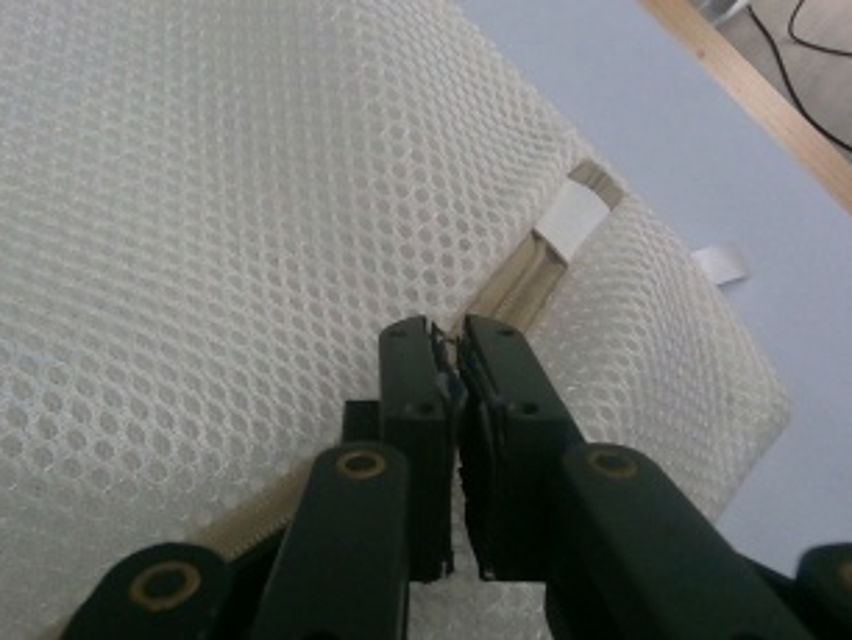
Operator: Jaw opening for the small white label at (572, 218)? Report lengths in centimeters. Round it. Tell me briefly.
Robot: About 1 centimeter across.
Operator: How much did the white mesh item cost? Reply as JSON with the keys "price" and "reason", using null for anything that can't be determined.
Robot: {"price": null, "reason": "The photo can't show what the mesh item cost."}
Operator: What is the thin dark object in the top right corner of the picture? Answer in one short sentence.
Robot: It is a black cable.
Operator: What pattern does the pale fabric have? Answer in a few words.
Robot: A honeycomb-like mesh of small holes
